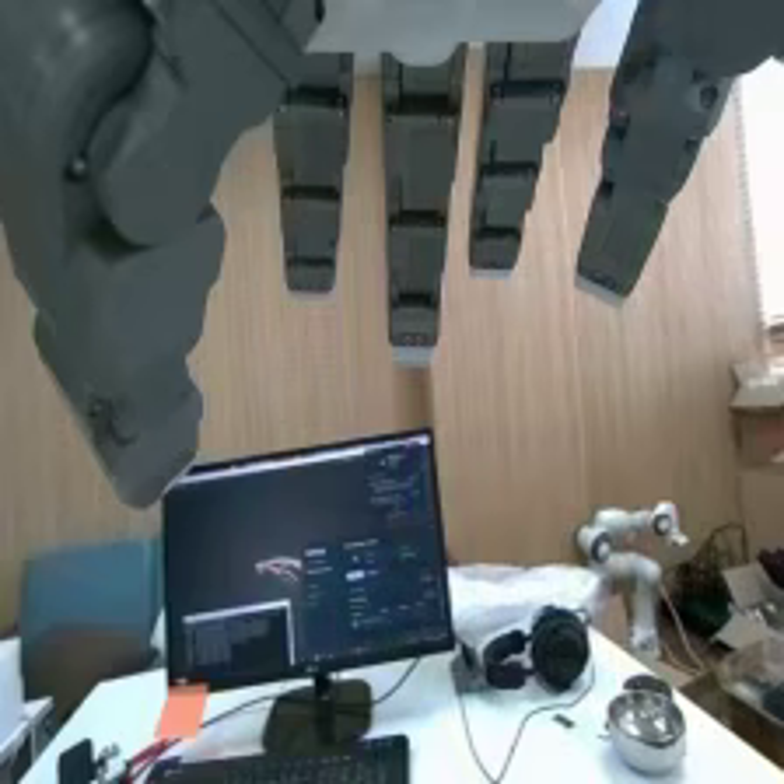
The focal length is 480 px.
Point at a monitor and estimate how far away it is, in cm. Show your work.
Pixel: (316, 565)
Edges: (166, 607), (444, 579)
Apparent size = √((444 − 166)² + (607 − 579)²) = 279 px
True size ≈ 54.3 cm
Distance from the camera = focal length × true size / apparent size = 480 × 54.3 / 279 = 93.4 cm
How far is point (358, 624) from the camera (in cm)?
92.8
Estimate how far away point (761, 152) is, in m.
3.060
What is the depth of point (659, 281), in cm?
297.0
